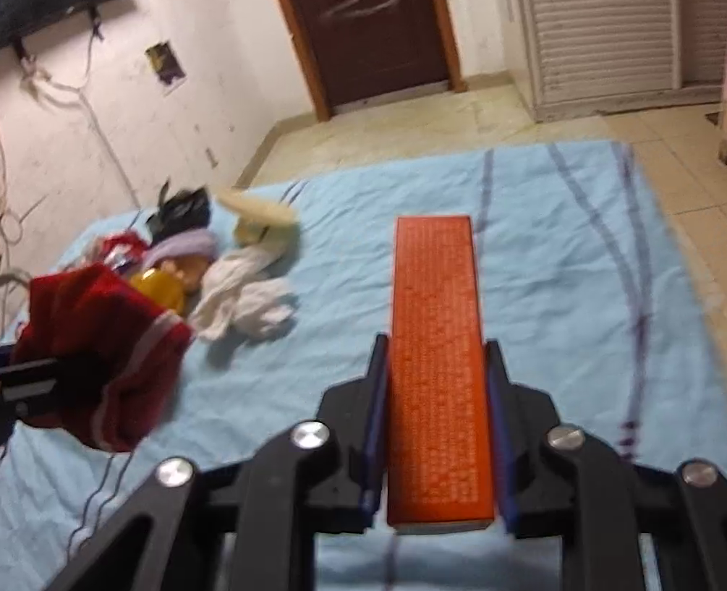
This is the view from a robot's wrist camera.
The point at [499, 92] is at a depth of 86.4 in.
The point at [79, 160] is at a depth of 45.8 in.
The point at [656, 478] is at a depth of 2.6 in.
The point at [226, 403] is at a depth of 8.8 in.
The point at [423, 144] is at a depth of 78.0 in.
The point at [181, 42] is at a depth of 66.6 in.
